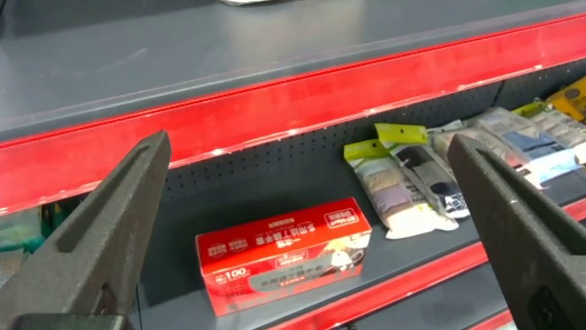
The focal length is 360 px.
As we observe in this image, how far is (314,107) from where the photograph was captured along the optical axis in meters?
0.264

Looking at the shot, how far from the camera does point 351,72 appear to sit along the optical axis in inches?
10.42

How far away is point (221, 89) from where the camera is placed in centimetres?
23.9

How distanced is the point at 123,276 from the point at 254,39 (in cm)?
23.3

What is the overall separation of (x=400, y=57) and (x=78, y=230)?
252 mm

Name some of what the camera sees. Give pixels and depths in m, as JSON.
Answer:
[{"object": "red box", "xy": [284, 253], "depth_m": 0.498}]

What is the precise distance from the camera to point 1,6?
1.131ft

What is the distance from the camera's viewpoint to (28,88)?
0.237 metres

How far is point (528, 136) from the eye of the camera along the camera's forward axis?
782 mm

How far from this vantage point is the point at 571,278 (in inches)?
2.91

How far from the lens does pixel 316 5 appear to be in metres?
0.340

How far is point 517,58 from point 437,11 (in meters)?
0.080

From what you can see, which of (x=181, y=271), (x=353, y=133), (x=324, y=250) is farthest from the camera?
(x=353, y=133)

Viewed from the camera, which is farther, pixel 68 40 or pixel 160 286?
pixel 160 286

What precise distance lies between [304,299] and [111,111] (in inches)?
17.80

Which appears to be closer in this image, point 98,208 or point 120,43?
point 98,208

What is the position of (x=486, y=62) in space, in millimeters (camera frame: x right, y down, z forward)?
(162, -86, 306)

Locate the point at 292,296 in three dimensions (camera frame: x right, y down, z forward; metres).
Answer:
(-0.002, 0.208, 0.577)
